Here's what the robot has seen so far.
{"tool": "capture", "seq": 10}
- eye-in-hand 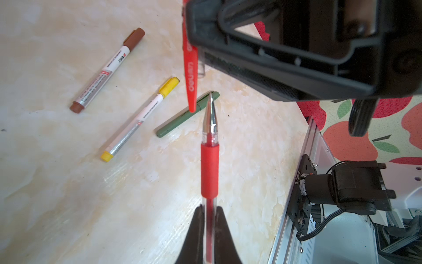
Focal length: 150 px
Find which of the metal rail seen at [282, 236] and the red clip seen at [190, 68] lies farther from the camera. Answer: metal rail
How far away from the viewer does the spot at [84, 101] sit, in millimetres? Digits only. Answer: 154
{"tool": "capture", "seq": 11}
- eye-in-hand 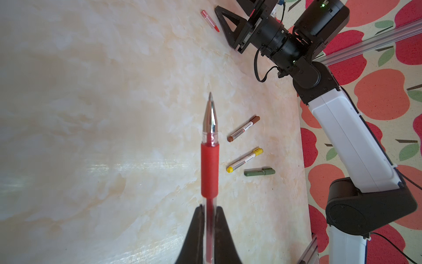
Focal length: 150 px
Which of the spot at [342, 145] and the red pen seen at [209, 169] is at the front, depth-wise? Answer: red pen seen at [209, 169]
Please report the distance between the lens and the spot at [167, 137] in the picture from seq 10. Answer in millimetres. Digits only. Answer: 207
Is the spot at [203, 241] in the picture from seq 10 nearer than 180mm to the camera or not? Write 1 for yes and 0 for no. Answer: 1
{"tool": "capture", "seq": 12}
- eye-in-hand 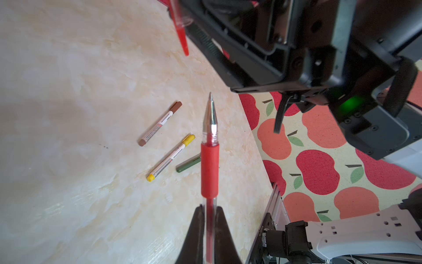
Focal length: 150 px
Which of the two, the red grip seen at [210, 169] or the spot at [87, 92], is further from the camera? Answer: spot at [87, 92]
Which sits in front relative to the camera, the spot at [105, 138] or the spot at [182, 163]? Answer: spot at [105, 138]
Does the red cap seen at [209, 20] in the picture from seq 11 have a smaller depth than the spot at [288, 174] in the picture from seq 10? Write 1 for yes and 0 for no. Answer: 1
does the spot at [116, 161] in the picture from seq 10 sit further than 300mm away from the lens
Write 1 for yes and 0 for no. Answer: 0
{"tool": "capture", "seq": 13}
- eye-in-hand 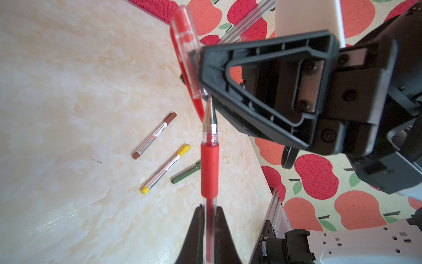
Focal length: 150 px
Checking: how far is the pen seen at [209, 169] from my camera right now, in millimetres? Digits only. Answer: 81
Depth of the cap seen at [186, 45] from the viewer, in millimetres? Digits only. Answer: 65
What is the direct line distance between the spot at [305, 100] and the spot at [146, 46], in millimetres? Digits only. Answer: 406
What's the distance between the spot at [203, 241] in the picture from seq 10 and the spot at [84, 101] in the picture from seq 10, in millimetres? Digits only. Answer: 170
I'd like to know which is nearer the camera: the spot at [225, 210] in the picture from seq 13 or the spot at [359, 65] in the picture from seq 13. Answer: spot at [359, 65] in the picture from seq 13
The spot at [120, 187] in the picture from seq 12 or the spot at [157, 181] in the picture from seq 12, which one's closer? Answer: spot at [120, 187] in the picture from seq 12
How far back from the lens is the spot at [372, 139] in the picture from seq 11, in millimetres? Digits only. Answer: 252
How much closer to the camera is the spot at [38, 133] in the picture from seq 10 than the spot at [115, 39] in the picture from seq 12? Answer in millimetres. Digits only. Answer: 146
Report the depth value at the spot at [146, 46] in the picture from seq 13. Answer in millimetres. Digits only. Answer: 380
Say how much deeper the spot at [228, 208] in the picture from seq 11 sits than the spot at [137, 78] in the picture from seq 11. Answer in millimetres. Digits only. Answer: 89
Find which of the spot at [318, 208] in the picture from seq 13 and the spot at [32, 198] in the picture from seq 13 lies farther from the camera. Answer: spot at [318, 208] in the picture from seq 13
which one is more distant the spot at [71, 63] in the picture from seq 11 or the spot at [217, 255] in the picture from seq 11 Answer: spot at [71, 63] in the picture from seq 11
